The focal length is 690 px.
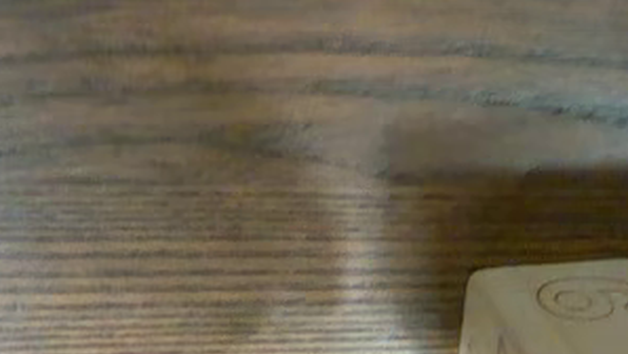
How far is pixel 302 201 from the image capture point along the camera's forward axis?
0.101 m

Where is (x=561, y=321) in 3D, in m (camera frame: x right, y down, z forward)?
(0.035, 0.020, 0.094)

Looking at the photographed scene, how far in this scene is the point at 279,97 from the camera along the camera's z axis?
0.095m

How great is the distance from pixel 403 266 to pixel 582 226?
0.098 ft

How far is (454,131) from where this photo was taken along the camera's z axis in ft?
0.326

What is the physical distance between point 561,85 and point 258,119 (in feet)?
0.145

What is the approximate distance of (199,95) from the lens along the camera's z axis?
9.3cm

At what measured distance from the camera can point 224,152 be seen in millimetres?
97

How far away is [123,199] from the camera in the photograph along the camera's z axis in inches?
3.85

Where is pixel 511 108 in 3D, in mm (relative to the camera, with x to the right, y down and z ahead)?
(29, -10, 99)

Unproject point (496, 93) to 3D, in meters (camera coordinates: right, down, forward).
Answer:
(0.026, -0.012, 0.098)

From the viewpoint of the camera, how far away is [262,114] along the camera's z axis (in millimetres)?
95

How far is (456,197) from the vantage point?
10.3 cm

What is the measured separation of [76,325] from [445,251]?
0.188ft

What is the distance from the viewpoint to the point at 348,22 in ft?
0.301

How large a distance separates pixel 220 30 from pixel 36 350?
5.6cm

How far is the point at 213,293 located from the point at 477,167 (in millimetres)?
44
